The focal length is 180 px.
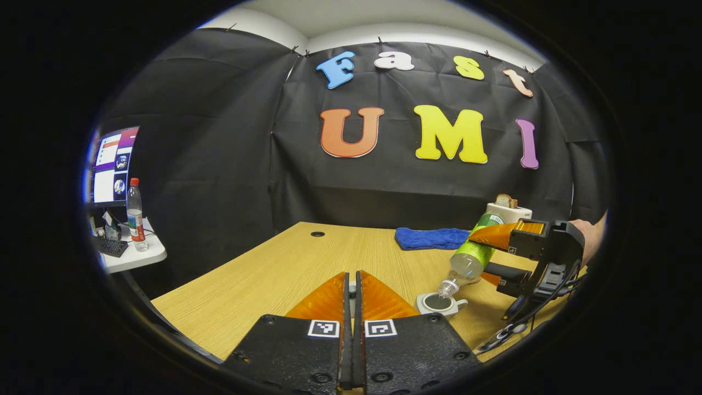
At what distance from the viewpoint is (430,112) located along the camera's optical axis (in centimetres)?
65.1

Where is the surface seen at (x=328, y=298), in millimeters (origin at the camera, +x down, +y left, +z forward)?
(73, 15, 99)

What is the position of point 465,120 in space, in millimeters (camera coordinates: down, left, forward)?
(-420, -525, 599)

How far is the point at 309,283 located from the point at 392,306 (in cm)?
27.1

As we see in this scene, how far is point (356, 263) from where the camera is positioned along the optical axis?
416mm

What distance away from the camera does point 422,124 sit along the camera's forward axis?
2.206 feet

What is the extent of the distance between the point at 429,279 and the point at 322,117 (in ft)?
3.003

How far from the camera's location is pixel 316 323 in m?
0.064

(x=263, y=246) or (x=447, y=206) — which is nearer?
(x=263, y=246)

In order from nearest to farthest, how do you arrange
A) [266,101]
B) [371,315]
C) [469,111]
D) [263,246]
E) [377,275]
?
[371,315] < [377,275] < [263,246] < [469,111] < [266,101]

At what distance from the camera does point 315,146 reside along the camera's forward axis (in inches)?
31.94

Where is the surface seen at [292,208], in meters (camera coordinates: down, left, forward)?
(0.046, 0.305, 0.869)

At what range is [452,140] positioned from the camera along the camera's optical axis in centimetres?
63.3

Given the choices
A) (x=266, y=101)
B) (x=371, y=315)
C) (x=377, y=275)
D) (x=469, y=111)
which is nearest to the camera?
(x=371, y=315)

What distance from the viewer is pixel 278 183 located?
851 mm

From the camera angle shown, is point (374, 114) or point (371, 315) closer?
point (371, 315)

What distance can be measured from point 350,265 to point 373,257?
82 mm

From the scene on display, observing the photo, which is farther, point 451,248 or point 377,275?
point 451,248

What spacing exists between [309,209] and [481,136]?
3.048 ft

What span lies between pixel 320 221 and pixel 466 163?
2.463 feet

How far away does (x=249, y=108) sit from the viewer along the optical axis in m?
0.670

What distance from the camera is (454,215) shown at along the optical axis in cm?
66.2

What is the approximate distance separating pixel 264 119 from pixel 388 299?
3.289ft
